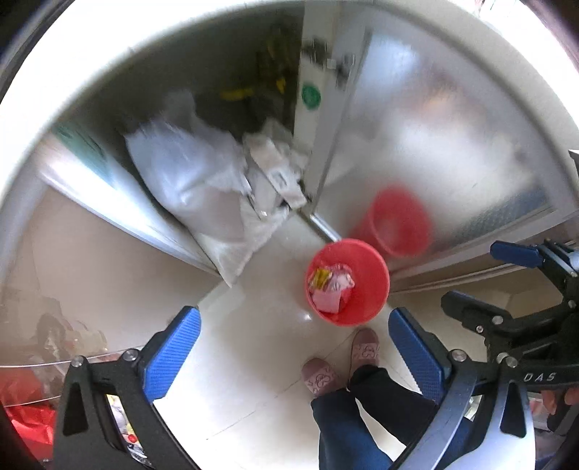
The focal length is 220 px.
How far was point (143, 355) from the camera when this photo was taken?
61mm

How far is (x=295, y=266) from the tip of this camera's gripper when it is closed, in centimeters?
65.9

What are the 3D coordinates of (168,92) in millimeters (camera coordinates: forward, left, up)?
(266, 211, 255)

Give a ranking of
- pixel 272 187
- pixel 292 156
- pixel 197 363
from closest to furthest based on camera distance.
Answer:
pixel 292 156
pixel 272 187
pixel 197 363

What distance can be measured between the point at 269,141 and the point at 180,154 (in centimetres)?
21.4

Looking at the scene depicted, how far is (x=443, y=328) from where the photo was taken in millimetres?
529

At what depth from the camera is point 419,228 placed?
37.1 centimetres

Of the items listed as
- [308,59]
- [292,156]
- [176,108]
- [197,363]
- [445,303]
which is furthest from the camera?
[197,363]

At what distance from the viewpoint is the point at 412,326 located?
0.082 m

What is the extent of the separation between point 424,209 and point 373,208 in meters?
0.137

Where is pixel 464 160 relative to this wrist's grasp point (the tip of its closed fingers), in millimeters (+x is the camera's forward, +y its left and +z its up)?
(70, -216, 138)

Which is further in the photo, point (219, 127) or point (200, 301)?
point (200, 301)

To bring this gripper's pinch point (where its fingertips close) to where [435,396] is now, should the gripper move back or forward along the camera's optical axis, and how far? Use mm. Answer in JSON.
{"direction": "back", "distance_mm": 78}

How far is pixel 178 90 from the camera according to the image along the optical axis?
27.9 cm

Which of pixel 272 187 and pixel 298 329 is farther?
pixel 298 329

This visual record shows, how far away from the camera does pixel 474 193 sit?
0.216m

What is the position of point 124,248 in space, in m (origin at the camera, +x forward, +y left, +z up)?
(0.235, 0.227, -0.008)

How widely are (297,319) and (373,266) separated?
331 mm

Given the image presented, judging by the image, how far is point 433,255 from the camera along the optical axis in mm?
379

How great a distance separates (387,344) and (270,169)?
72.9 cm

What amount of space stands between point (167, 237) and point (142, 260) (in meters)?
0.065

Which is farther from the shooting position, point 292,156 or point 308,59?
point 292,156

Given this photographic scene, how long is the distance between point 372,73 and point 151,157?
1.192ft

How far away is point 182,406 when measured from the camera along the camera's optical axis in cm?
61.4

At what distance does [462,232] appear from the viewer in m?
0.277

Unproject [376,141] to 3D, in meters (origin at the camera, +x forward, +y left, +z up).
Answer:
(0.311, -0.135, 0.162)

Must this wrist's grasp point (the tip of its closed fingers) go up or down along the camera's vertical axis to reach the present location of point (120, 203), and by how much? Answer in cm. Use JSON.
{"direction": "up", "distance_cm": 8.2}
